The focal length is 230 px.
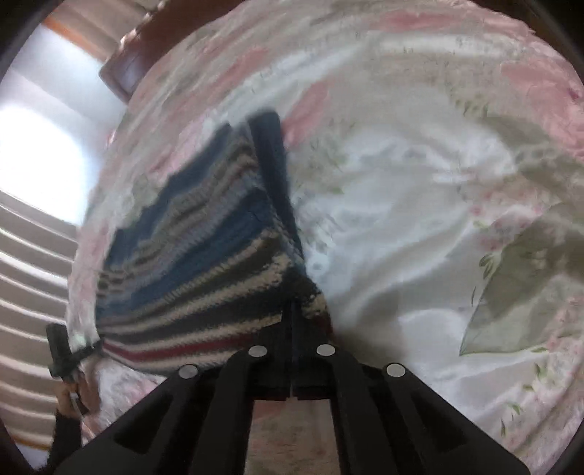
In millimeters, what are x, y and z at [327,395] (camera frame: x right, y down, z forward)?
(11, 50, 63)

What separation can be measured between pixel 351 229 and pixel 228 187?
106 mm

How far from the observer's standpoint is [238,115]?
253 millimetres

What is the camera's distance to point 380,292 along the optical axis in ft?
0.319

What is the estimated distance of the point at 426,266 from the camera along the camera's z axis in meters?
0.089

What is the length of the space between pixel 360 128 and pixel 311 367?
149 mm

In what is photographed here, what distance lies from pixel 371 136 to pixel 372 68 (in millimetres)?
101

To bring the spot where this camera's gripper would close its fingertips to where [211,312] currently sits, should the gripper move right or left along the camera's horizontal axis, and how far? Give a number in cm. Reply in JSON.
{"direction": "left", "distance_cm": 6.0}

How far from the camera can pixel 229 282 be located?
0.147 m

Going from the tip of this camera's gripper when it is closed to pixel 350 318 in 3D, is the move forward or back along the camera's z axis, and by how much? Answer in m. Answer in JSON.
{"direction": "back", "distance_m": 0.025}

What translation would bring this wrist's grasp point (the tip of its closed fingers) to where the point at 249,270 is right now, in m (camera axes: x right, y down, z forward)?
(-0.029, -0.023, 0.010)

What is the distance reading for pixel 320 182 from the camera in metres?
0.137

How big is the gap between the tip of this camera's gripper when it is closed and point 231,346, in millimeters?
50

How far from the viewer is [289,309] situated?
107 mm

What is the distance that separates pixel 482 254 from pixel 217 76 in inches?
24.88

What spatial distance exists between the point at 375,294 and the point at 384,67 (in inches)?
7.95

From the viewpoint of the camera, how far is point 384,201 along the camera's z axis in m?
0.110

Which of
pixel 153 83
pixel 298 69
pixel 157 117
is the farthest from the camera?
pixel 153 83

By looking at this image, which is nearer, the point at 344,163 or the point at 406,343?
the point at 406,343

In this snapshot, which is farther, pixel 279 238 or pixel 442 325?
pixel 279 238

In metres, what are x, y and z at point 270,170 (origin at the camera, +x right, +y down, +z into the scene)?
(-0.018, -0.058, 0.158)

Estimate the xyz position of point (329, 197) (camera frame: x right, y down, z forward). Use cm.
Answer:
(2.1, -3.1, 13.0)

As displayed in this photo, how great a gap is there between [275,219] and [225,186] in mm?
64

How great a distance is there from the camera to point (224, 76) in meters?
0.390

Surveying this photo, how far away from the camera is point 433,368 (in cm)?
7.9

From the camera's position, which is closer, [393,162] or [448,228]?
[448,228]

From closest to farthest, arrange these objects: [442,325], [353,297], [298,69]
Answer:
[442,325], [353,297], [298,69]
